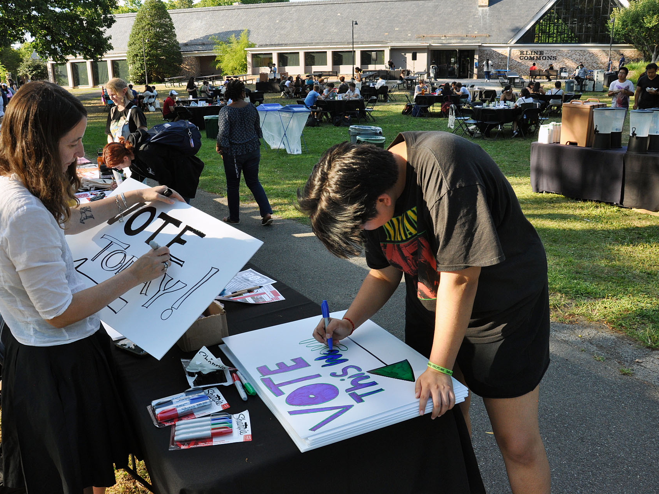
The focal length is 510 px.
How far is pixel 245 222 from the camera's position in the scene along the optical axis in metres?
6.78

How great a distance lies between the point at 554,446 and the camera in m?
2.52

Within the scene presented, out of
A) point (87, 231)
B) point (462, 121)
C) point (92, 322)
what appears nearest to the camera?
point (92, 322)

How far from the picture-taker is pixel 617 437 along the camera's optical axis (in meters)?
2.58

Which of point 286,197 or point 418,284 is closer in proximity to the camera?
point 418,284

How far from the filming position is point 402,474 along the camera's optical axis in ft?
4.59

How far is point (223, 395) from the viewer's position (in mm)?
1492

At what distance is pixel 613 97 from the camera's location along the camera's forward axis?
15775 mm

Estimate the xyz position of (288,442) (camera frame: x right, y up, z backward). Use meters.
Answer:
(-0.10, -0.50, -1.29)

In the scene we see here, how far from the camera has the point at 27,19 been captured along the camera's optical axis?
23401mm

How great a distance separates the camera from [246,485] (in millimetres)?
1197

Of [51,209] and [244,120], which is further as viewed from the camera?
[244,120]

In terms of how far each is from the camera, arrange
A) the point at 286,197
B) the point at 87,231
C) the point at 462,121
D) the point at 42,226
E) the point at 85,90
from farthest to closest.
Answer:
the point at 85,90
the point at 462,121
the point at 286,197
the point at 87,231
the point at 42,226

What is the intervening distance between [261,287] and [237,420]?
3.42 feet

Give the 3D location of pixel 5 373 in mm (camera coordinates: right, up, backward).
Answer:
(-1005, -393, -1560)

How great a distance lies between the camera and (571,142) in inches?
294

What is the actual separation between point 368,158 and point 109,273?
1068mm

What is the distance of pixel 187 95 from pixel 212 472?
32531 millimetres

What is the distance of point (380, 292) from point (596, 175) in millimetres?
6444

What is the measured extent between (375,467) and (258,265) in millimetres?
3969

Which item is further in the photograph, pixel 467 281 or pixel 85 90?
pixel 85 90

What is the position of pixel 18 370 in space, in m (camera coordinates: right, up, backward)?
(-0.94, -0.37, -1.51)

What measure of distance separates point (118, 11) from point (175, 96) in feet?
159
